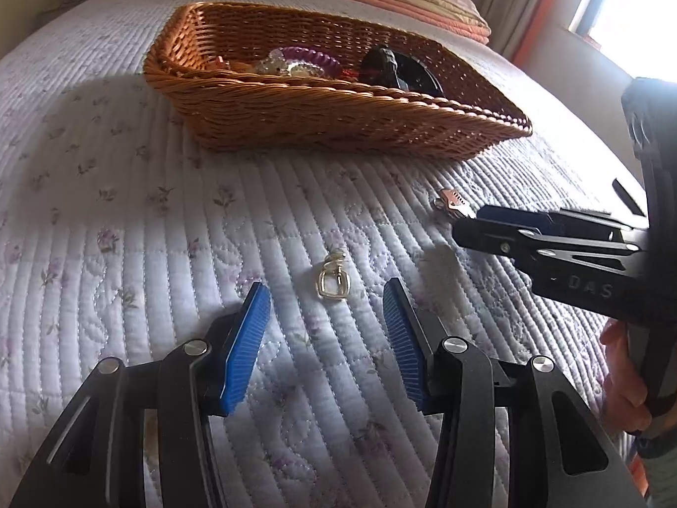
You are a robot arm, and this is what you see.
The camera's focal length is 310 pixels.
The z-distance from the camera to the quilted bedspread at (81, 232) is 11 cm.
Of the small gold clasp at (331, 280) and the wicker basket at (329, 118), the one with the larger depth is the wicker basket.
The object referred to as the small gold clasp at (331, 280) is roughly 2 cm long.
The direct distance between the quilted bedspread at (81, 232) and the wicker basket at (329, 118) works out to 15 cm.
